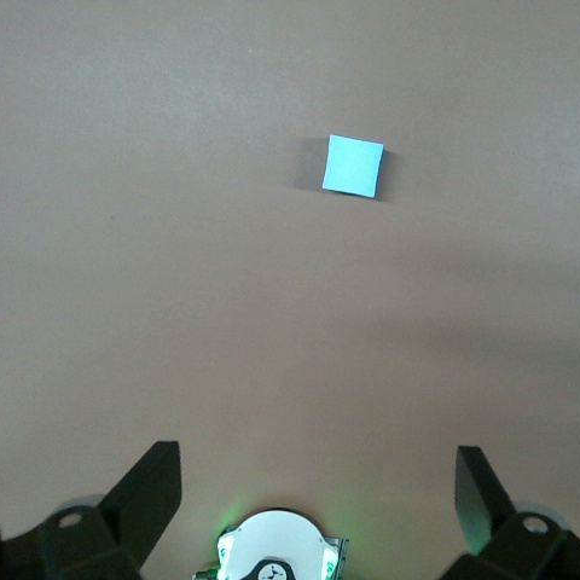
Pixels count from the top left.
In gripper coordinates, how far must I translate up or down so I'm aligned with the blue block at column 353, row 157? Go 184 millimetres up.
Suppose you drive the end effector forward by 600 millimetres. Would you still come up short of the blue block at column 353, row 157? no
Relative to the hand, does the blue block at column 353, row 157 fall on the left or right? Right for the blue block at column 353, row 157.
